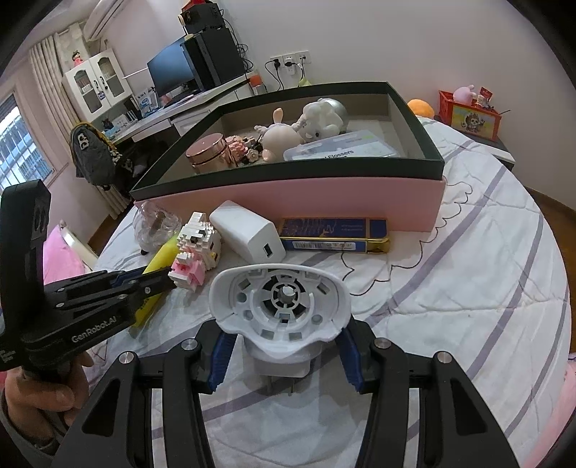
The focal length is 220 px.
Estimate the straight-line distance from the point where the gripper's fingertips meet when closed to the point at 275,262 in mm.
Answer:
39

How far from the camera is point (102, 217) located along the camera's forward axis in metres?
1.88

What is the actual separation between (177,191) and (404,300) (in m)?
0.19

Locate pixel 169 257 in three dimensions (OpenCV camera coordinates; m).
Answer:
(-0.096, 0.009, 0.169)

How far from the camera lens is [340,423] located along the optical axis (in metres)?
0.08

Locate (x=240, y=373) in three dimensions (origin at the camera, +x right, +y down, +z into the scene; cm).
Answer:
(-2.6, 7.5, 11.5)

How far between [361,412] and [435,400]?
5.3 centimetres

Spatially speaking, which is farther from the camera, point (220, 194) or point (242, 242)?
point (220, 194)

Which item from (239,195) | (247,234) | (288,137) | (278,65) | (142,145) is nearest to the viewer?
(247,234)

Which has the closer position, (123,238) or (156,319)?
(156,319)

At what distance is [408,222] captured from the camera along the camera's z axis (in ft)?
0.45

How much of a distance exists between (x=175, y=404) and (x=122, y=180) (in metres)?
1.89

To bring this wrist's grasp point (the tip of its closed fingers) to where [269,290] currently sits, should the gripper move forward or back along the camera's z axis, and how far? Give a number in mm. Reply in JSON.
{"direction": "back", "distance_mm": 33}

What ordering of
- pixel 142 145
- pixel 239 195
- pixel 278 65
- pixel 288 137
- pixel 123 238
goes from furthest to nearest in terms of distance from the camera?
pixel 142 145
pixel 278 65
pixel 123 238
pixel 288 137
pixel 239 195

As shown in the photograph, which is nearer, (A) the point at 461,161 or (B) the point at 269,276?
(B) the point at 269,276

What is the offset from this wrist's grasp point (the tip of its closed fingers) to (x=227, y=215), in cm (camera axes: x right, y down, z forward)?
(-4.1, -5.8, 2.1)

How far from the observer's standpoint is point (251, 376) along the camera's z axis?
113 mm

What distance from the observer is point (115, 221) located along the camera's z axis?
1.87 metres

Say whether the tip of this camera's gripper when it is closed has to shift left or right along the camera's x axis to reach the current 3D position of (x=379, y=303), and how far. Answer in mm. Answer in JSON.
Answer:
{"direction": "right", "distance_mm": 56}

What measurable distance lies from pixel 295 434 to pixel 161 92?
2012 mm

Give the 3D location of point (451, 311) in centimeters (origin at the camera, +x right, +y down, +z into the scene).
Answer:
(10.0, 3.9, 10.1)

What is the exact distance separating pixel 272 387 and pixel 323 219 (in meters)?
0.12

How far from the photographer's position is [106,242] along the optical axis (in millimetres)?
1677

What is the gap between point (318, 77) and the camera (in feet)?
3.35

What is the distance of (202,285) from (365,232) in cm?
12.6

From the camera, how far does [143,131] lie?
1.14 metres

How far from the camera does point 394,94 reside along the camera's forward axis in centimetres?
19.8
